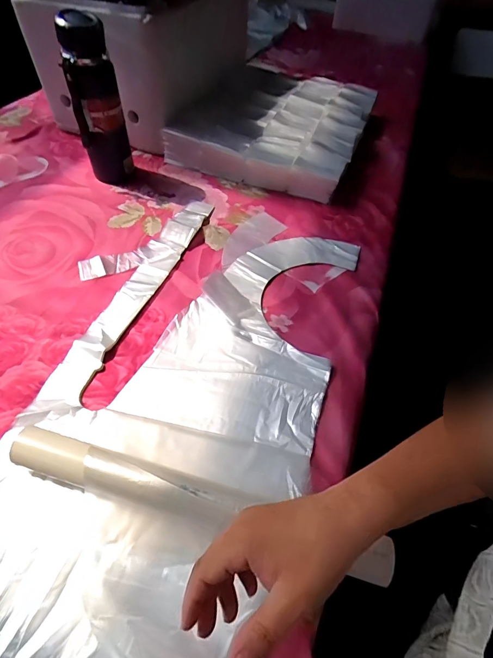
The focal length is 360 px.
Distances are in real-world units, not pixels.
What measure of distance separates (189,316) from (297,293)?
16.2cm

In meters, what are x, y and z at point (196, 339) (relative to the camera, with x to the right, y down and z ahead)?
(-0.065, 0.014, 0.470)

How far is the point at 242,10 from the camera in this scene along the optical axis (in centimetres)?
74.0

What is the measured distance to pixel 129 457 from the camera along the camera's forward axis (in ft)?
1.15

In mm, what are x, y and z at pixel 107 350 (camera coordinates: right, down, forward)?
(-172, 27, 449)

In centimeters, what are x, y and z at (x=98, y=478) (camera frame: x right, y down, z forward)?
(-13.7, 13.8, 33.6)

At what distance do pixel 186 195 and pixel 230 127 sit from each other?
0.17 meters

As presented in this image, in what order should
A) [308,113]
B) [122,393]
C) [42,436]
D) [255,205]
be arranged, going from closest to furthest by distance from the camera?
[42,436] → [122,393] → [255,205] → [308,113]

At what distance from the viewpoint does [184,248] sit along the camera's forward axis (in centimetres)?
57.2

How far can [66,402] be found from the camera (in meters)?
0.40

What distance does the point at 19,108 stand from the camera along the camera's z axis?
2.682ft

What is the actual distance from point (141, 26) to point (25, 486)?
2.177ft

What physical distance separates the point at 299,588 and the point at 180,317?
340mm

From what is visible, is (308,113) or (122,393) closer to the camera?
(122,393)

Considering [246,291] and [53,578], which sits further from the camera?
[246,291]

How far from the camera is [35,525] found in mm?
336

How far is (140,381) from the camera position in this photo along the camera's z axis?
431 millimetres

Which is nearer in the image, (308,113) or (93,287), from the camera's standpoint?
(93,287)

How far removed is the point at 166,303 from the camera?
20.07 inches

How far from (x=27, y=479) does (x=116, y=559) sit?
12.1 cm

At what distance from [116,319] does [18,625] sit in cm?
31.3

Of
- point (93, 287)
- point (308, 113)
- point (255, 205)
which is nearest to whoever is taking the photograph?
point (93, 287)

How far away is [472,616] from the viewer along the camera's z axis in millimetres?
283
